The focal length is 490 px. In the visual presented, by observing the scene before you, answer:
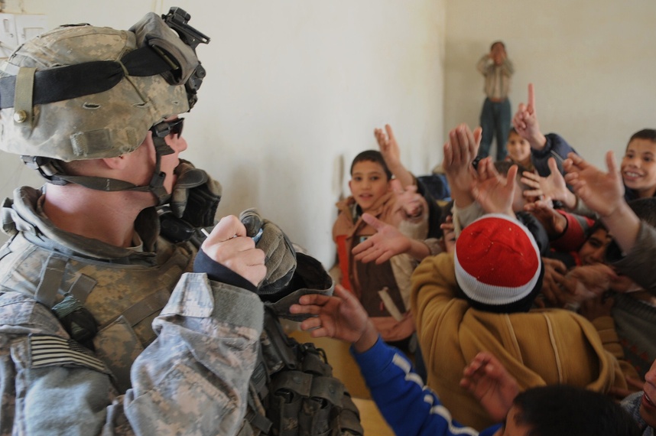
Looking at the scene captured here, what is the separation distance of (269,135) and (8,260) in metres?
1.40

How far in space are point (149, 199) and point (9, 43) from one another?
1.78 feet

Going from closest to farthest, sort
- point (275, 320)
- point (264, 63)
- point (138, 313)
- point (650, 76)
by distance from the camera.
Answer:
point (138, 313) → point (275, 320) → point (264, 63) → point (650, 76)

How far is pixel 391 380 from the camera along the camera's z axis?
46.3 inches

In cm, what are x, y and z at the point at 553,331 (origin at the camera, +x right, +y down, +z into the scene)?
(57, 29, 122)

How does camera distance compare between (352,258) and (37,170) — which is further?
(352,258)

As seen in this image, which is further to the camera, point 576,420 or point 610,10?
point 610,10

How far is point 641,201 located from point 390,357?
1068 mm

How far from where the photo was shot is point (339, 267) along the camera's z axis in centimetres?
300

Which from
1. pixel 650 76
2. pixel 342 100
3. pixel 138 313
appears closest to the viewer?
pixel 138 313

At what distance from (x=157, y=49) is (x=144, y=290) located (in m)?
0.47

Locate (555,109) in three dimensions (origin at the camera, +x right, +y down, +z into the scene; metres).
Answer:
(2.83, -1.35, 6.07)

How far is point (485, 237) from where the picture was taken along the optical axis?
127 cm

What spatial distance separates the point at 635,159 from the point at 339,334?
203 centimetres

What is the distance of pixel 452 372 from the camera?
1.30m

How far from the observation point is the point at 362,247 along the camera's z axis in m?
1.78

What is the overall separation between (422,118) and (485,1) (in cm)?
213

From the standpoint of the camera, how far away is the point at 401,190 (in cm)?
252

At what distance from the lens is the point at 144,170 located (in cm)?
99

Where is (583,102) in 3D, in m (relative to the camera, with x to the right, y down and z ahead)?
(3.10, -1.39, 5.92)

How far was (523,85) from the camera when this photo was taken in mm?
6155

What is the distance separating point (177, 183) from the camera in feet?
3.48

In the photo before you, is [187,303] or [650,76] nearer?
[187,303]
